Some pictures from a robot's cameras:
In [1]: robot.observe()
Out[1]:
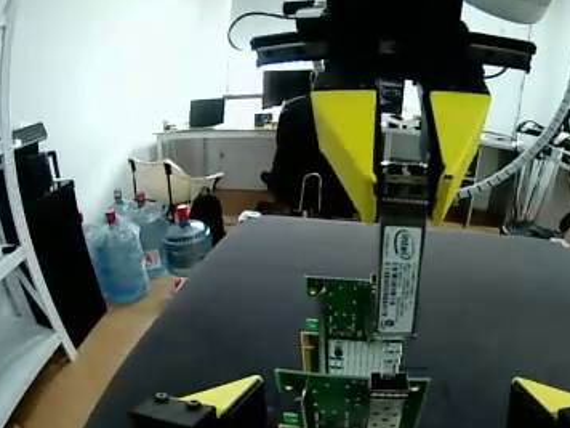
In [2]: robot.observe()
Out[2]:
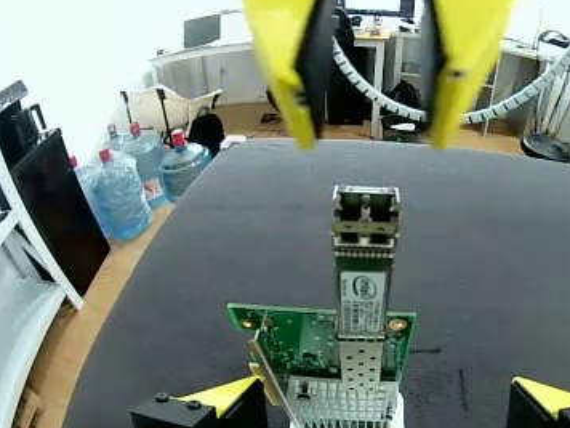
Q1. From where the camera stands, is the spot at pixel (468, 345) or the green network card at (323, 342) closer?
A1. the green network card at (323, 342)

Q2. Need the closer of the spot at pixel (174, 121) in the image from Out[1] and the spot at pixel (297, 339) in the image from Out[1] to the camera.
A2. the spot at pixel (297, 339) in the image from Out[1]

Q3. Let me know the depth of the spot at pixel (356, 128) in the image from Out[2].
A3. 2.4 meters

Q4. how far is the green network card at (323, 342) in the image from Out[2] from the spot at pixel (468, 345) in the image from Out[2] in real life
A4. 0.2 meters

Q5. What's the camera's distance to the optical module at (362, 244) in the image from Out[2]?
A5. 0.1 meters

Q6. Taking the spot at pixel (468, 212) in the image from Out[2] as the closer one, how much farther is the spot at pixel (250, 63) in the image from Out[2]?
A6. 2.5 meters

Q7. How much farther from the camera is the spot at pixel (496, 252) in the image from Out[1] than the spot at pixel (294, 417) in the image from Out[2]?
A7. 0.4 meters

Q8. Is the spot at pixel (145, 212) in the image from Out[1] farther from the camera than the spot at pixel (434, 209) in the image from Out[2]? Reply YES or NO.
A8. YES

